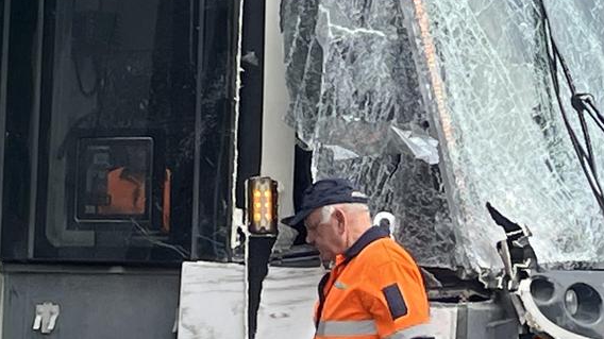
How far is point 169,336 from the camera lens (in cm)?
726

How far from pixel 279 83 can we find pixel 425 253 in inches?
30.1

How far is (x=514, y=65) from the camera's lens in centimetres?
738

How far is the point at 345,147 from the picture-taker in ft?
23.5

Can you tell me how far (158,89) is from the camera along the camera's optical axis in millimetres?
7357

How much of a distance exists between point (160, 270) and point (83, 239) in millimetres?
292

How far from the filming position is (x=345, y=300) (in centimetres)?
666

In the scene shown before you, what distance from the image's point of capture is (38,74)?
744 centimetres

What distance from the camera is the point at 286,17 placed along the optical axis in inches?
285

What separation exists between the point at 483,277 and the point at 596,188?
67 cm

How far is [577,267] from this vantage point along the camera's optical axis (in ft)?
23.8

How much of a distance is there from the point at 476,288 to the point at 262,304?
72 cm

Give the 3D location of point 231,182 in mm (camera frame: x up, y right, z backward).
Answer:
(-43, -236, -7228)

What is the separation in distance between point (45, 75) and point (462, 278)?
1612 millimetres

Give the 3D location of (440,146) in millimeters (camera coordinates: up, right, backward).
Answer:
(77, 458, -7097)

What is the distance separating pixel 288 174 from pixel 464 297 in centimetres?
72

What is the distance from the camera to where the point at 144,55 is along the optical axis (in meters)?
7.38

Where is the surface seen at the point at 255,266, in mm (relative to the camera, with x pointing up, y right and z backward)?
(-321, -153, -7163)
